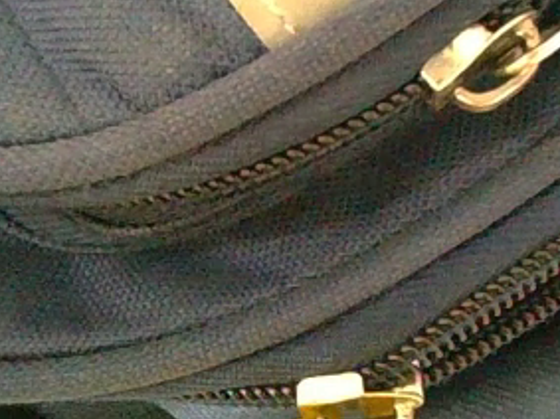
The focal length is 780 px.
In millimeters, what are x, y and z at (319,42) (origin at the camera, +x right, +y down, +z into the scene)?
(4, -15, 69)

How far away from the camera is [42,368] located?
9.3cm

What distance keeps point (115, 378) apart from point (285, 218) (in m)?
0.03

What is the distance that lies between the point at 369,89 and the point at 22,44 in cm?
3.6

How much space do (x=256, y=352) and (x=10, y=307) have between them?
0.03 metres

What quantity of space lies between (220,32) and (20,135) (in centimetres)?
2.3

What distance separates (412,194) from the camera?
0.272 feet

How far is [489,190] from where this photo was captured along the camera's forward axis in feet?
0.27

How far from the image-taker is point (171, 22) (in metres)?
0.07

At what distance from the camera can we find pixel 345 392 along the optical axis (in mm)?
84

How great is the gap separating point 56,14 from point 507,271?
0.06 metres

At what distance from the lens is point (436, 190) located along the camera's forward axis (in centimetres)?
8.3

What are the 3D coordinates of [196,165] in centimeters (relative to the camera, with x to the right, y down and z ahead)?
(-0.8, -0.4, 7.6)

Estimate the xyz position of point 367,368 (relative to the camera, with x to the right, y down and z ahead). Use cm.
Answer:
(1.0, 1.8, 8.7)

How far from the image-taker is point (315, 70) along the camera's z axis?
0.07 meters

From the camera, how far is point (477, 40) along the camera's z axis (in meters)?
0.07

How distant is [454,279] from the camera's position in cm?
8.6

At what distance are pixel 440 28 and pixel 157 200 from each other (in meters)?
0.03
